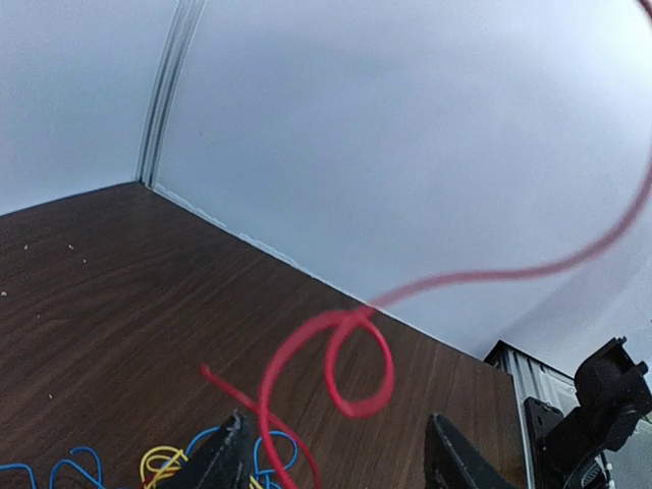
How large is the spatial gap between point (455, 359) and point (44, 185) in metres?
0.655

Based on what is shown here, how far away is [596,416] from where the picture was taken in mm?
238

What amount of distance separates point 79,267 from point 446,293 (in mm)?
492

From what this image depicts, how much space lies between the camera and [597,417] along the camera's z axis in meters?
0.237

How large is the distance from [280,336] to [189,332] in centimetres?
9.5

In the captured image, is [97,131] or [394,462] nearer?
[394,462]

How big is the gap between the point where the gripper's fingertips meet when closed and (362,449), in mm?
200

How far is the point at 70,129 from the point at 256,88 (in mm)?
303

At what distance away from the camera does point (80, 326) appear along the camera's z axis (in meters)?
0.248

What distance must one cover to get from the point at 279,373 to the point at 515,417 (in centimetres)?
29.5

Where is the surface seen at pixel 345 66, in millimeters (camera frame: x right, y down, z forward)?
(16, -267, 438)

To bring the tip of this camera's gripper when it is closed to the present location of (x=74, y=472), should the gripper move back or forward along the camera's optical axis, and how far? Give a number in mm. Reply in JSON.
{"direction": "forward", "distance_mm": 53}

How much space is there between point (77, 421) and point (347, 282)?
1.396 feet

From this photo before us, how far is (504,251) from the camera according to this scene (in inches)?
17.76

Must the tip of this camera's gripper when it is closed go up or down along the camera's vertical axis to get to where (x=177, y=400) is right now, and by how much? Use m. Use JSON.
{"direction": "down", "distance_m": 0.062}

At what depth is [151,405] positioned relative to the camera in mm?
219

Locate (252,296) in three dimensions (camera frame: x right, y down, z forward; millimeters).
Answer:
(-97, 49, 393)

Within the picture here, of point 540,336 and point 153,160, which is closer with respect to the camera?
point 540,336

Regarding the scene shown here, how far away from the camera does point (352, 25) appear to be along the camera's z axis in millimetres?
415

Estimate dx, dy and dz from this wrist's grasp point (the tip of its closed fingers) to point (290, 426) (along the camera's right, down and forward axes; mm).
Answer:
(-37, 88, 164)

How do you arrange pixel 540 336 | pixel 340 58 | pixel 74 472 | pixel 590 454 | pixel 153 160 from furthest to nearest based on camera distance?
pixel 153 160
pixel 540 336
pixel 340 58
pixel 590 454
pixel 74 472

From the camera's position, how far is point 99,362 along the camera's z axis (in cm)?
22.8

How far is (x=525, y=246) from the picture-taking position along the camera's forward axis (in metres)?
0.439

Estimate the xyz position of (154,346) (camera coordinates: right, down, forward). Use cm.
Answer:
(-16.1, 8.2, 27.0)

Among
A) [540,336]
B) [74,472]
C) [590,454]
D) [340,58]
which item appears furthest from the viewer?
[540,336]

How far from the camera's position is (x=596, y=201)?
0.382 m

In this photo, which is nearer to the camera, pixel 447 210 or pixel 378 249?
pixel 447 210
